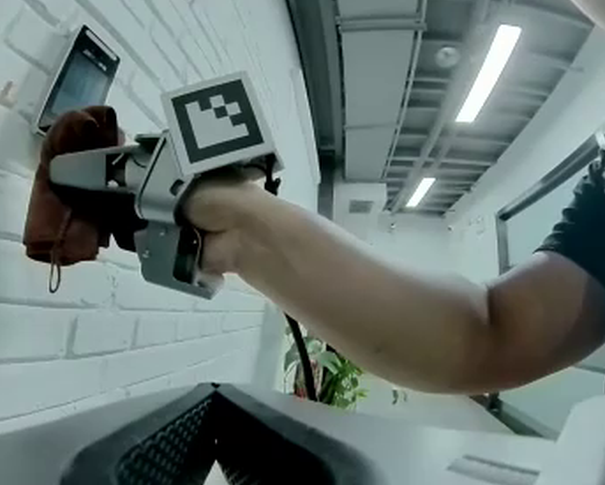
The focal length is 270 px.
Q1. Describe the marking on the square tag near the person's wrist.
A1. A black and white blocky fiducial pattern

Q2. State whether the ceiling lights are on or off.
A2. On

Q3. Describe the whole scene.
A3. A person's bare arm reaches across an indoor space, with a grey gripper device at the hand holding a reddish-brown fabric item near a white brick wall. A device with a screen is mounted on the wall, and a leafy green plant stands in the background. Bright strip lights hang from the ceiling, and part of a dark gripper shows at the bottom edge.

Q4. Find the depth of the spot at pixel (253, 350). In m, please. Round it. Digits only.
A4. 1.1

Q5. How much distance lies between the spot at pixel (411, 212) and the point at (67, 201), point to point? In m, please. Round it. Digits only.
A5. 5.7

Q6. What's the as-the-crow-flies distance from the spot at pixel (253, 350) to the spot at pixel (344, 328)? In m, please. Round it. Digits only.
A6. 1.0

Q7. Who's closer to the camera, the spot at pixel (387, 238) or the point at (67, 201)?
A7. point at (67, 201)

